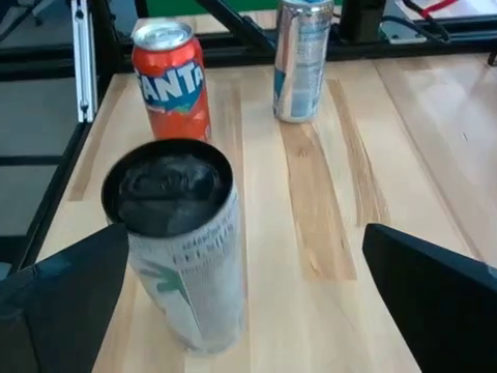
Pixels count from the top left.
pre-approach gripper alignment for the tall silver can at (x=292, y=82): 63 millimeters to the right, then 31 millimeters up
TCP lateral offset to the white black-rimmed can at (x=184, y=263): 26 millimeters to the left
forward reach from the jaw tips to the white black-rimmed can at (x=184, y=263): 19 millimeters
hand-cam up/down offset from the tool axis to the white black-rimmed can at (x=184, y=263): 22 millimeters down
